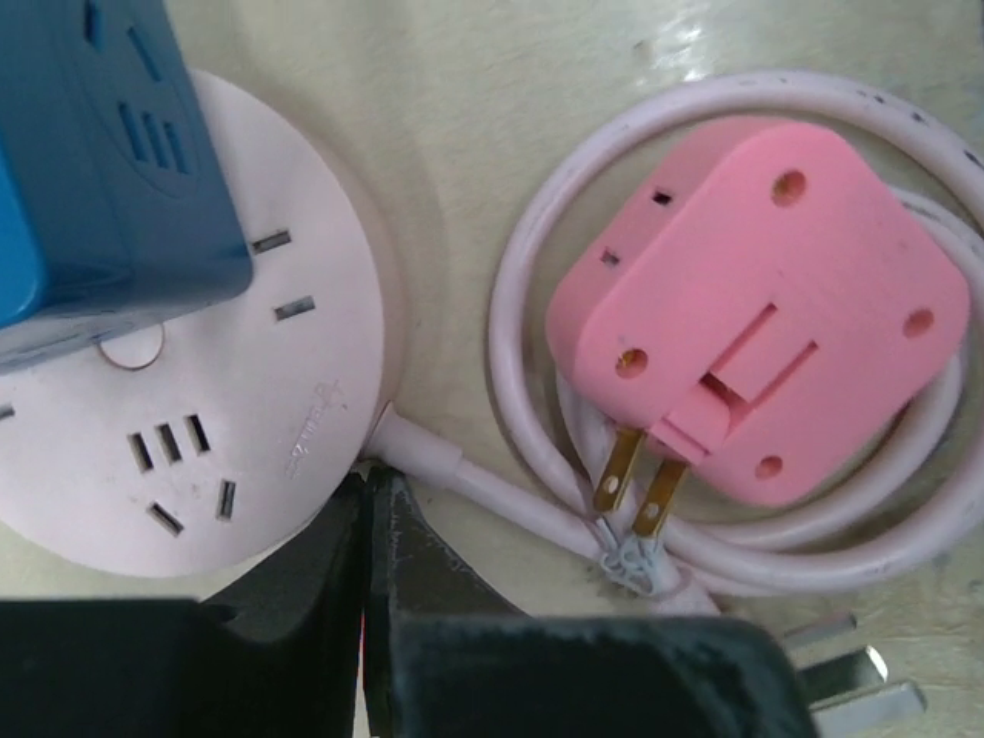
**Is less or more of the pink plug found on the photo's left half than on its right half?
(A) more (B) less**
B

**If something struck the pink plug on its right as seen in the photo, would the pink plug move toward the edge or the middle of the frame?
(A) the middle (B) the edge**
A

